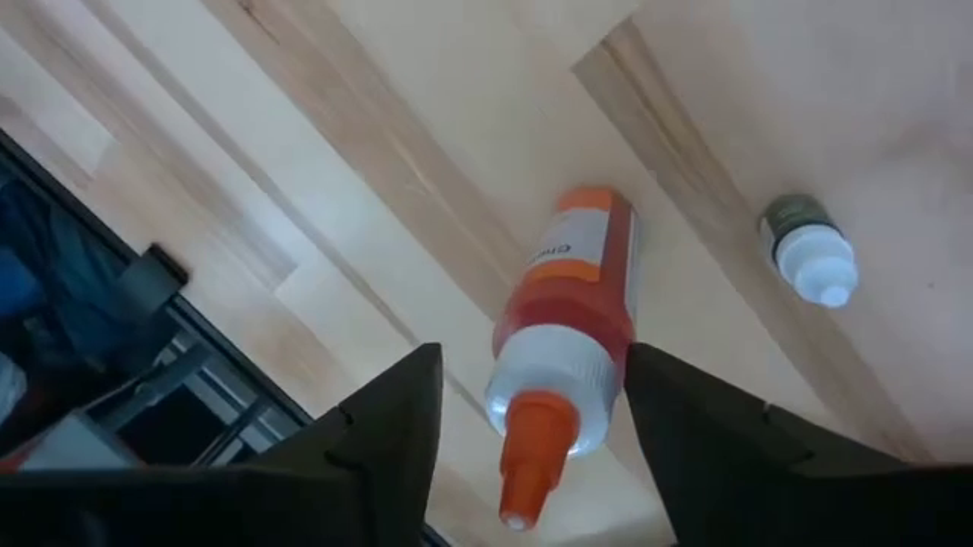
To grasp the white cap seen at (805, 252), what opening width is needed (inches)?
0.9 inches.
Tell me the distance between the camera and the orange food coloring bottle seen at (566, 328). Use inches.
3.9 inches.
